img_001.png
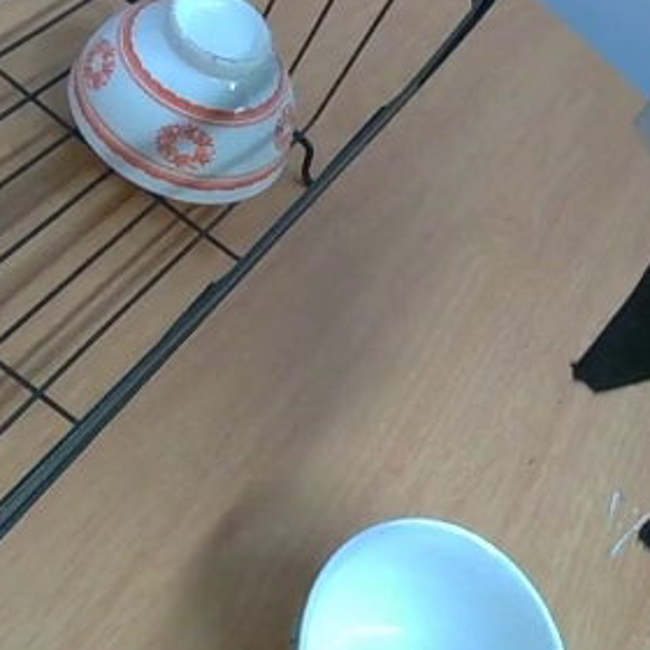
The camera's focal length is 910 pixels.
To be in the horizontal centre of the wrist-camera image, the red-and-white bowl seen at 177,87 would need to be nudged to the right.
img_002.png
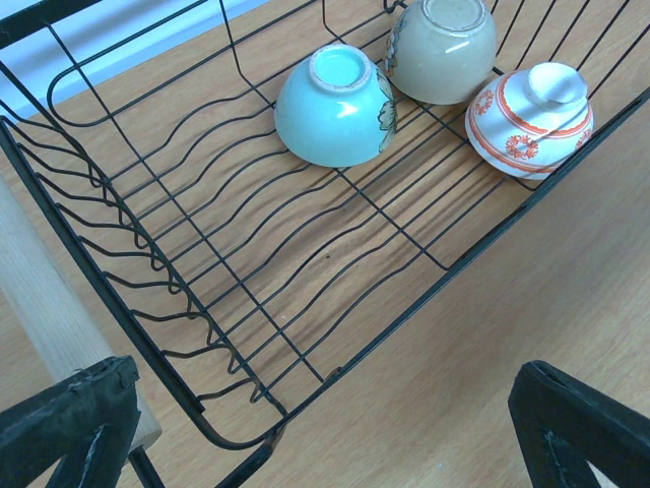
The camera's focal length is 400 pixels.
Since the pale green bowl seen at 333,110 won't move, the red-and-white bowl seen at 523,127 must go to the left in the image to meet it.
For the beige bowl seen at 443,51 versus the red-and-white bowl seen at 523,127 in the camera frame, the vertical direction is up.
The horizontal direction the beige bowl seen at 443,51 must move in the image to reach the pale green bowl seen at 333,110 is left.
